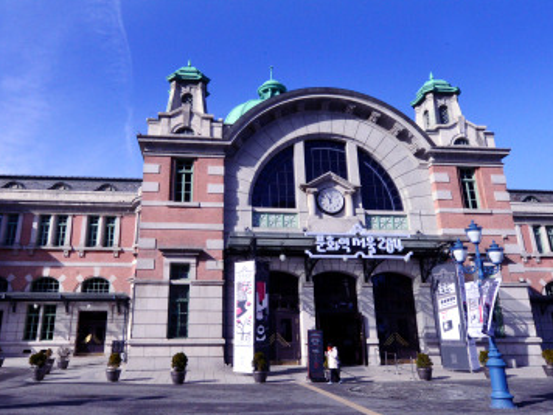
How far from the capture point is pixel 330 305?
67.3 ft

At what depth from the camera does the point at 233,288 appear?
63.1 ft

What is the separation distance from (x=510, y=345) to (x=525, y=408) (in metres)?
11.1

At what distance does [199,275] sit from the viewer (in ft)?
61.7

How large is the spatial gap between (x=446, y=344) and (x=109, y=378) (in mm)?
14367

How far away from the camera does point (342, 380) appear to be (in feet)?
53.2

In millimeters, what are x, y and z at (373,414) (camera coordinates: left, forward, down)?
(-2180, 9634, 4696)

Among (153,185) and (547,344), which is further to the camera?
(547,344)

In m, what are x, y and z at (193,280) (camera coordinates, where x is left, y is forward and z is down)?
(3.78, 18.66, 3.29)

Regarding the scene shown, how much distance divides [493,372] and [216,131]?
51.6ft

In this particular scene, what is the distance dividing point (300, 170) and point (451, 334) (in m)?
10.4

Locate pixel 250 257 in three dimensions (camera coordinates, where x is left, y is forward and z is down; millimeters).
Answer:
(1235, 19452, 2317)

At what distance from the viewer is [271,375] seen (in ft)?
56.1

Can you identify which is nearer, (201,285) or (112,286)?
(201,285)

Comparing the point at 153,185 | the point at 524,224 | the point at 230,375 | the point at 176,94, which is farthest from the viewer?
the point at 524,224

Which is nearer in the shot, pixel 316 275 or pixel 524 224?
pixel 316 275

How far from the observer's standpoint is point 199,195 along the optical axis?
20118 mm

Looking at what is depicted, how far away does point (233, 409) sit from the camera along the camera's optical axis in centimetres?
1014

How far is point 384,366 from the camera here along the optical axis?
1959 centimetres

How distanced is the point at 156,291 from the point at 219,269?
9.80 feet

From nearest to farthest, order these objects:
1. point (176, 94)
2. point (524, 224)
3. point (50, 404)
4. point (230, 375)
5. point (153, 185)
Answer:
point (50, 404) < point (230, 375) < point (153, 185) < point (176, 94) < point (524, 224)

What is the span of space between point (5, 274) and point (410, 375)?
79.0 feet

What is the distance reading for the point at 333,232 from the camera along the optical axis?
68.1 feet
